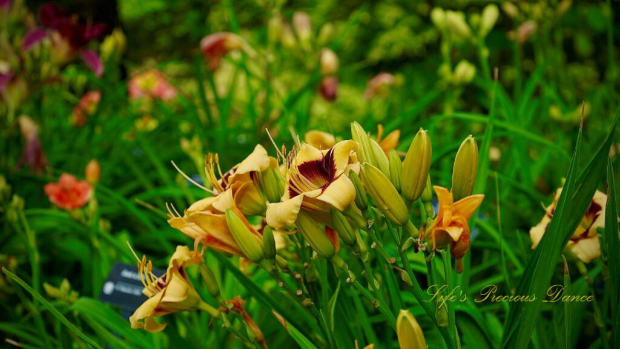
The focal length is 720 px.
The z-distance from the camera to the blurred yellow flower located at 583,231 is 86.1 centimeters.
Measured across, the yellow daylily flower located at 209,224 comes to 10.3 centimeters.
A ruler laid along the orange daylily flower located at 452,223 would read about 7.7 centimeters.
The overall length of the daylily bloom with maroon throat located at 315,183 works out to 11.6 centimeters.
